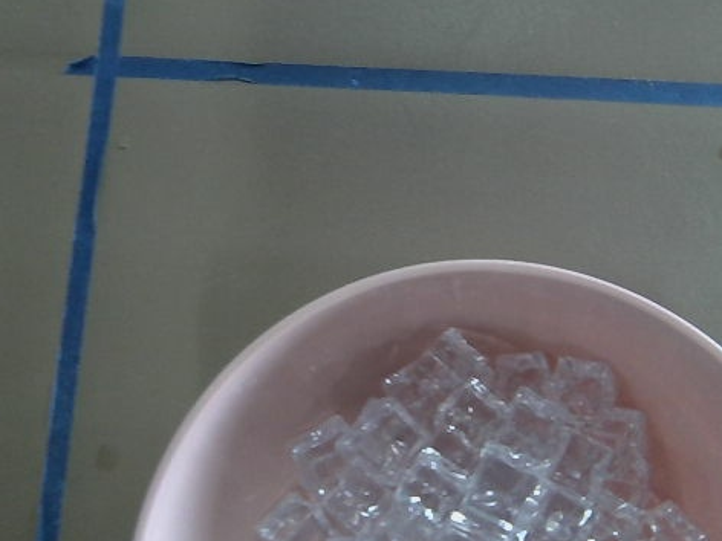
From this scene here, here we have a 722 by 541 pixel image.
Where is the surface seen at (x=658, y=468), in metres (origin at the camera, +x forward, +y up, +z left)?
(0.254, -0.072, -0.108)

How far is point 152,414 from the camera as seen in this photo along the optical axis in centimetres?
30.7

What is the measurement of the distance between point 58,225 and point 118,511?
129 mm

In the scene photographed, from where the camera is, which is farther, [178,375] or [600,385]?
[178,375]

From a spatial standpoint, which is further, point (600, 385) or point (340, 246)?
point (340, 246)

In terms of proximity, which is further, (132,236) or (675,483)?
(132,236)

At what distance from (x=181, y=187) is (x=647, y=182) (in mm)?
205

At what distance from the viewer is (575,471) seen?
0.803 feet

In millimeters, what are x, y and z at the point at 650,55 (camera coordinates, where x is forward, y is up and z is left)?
(311, 94, -127)

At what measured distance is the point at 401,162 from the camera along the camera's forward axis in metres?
0.313

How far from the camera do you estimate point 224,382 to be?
0.206 metres

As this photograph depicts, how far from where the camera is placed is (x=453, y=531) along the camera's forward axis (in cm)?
24.2

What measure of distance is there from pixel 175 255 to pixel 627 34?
223mm

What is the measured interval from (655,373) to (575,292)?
0.154 feet

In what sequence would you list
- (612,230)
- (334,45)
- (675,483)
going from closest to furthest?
1. (675,483)
2. (612,230)
3. (334,45)

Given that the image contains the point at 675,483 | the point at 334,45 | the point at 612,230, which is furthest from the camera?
the point at 334,45

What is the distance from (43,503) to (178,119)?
0.179 m

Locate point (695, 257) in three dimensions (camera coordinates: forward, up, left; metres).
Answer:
(0.298, 0.006, -0.142)

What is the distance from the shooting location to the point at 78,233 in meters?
0.320

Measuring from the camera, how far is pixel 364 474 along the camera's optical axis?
0.832 feet

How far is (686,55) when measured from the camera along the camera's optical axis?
0.310m

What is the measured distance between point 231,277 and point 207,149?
6.0cm

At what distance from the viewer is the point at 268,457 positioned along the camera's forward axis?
25.7cm
